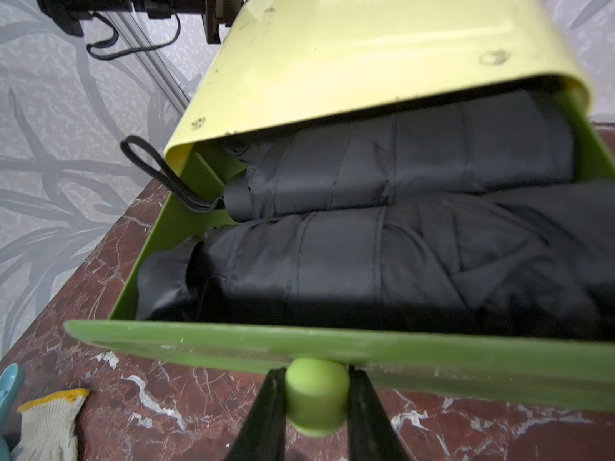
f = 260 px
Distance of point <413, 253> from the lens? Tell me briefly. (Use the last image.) The distance between the lens and point <413, 253> is 3.1 inches.
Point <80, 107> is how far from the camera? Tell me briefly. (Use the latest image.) The range from the camera to point <80, 107> is 20.4 inches.
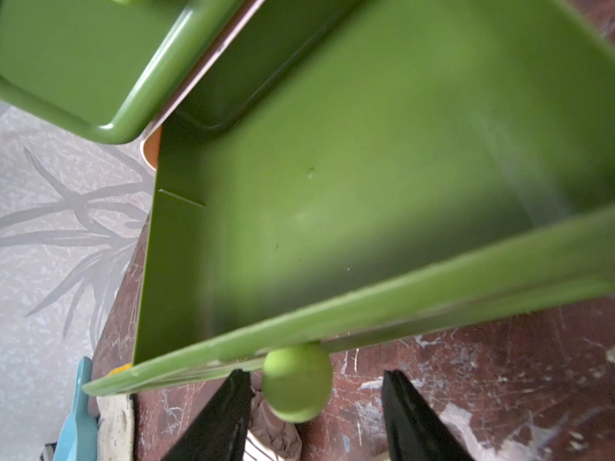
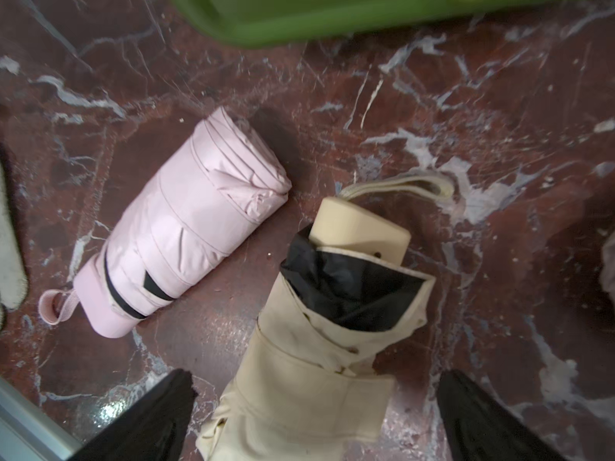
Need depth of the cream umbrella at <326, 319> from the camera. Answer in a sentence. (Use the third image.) The cream umbrella at <326, 319> is at a depth of 4.0 inches.
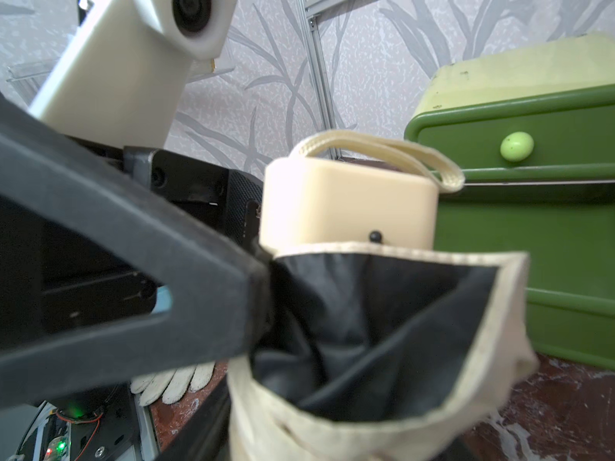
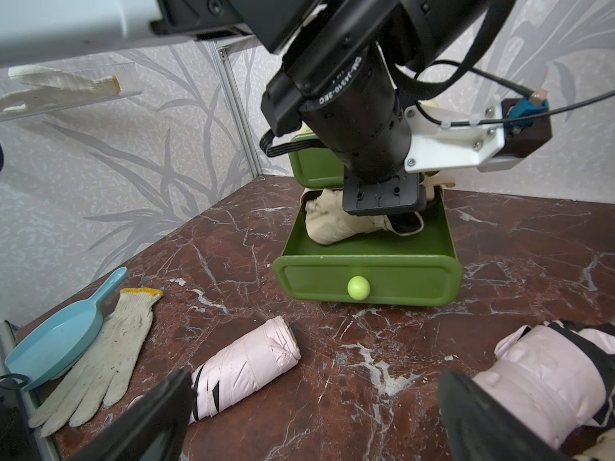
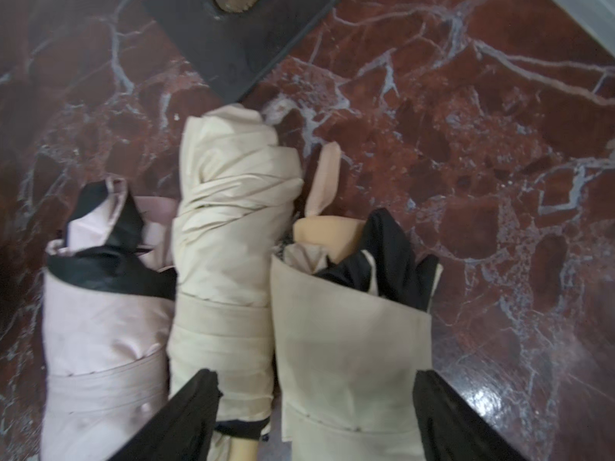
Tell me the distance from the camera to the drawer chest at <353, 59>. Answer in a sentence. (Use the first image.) Seen from the camera, the drawer chest at <353, 59> lies at a depth of 4.8 inches.
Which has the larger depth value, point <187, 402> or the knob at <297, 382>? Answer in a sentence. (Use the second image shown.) Looking at point <187, 402> and the knob at <297, 382>, the one further back is point <187, 402>.
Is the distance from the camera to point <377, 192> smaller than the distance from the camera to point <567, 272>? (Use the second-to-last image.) Yes
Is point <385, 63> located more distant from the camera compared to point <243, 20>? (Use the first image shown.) No
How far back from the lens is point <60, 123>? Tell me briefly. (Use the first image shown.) The depth of point <60, 123> is 19.6 inches.
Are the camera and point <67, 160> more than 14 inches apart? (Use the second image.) Yes
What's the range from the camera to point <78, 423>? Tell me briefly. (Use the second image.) Point <78, 423> sits 14.7 inches from the camera.
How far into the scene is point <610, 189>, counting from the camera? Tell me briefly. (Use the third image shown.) From the lens, point <610, 189> is about 5.2 inches away.
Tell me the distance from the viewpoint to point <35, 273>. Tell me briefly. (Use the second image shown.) Point <35, 273> has a depth from the camera of 20.6 inches.
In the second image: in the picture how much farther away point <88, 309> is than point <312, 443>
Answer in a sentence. Along the viewing axis, point <88, 309> lies beyond point <312, 443> by 15.6 inches.
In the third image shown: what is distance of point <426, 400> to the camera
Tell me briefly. Point <426, 400> sits 5.7 inches from the camera.
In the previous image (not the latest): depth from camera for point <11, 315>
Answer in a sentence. Seen from the camera, point <11, 315> lies at a depth of 22.1 inches.
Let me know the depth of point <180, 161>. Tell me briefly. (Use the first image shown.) The distance between the lens and point <180, 161> is 6.3 inches.
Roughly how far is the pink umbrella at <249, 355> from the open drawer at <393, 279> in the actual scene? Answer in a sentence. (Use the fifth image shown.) Going straight from the pink umbrella at <249, 355> to the open drawer at <393, 279> covers 7.3 inches.
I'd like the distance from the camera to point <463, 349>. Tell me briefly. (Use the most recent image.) The camera sees point <463, 349> at a depth of 5.6 inches.
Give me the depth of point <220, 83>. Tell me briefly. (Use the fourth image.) Along the camera's viewing axis, point <220, 83> is 26.0 inches out.
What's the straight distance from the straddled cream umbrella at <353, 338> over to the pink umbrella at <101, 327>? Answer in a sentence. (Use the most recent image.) A straight line from the straddled cream umbrella at <353, 338> to the pink umbrella at <101, 327> would be 5.1 inches long.
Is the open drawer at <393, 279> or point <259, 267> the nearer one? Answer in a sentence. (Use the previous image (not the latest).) Between the open drawer at <393, 279> and point <259, 267>, the lens is nearest to the open drawer at <393, 279>.
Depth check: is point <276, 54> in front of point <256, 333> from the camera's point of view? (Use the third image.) No
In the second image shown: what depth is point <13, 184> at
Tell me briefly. The camera sees point <13, 184> at a depth of 20.0 inches.
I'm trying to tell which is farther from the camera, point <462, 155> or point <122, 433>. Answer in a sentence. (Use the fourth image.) Between point <122, 433> and point <462, 155>, the one that lies farther from the camera is point <122, 433>.
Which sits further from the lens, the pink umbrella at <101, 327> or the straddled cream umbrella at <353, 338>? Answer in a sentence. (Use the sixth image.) When the straddled cream umbrella at <353, 338> and the pink umbrella at <101, 327> are compared by camera distance, the farther is the pink umbrella.
